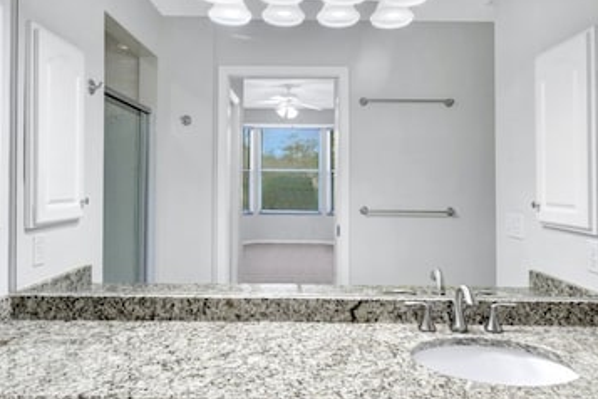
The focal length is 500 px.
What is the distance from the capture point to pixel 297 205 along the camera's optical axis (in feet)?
5.74

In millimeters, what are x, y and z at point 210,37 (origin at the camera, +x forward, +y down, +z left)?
(1733, -566, 311)

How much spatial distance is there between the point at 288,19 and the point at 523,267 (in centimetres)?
118

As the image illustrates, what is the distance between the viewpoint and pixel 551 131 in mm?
1711

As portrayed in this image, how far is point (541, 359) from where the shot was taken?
4.75 ft

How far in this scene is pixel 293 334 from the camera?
5.08ft

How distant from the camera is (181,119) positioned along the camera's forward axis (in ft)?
5.82

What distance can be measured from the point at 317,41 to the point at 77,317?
49.0 inches

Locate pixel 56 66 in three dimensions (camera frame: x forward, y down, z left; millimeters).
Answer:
(1706, -460, 838)

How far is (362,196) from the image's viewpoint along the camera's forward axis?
1761 millimetres

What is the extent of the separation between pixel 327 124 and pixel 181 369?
0.93 meters

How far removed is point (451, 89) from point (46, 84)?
140 cm

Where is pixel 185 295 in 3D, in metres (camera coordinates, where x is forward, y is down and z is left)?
(1.70, 0.32, 0.39)

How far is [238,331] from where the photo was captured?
5.21 ft

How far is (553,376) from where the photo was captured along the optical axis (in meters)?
1.40

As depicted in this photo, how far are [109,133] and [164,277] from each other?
544 millimetres

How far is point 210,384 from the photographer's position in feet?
3.79

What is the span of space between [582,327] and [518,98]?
30.9 inches
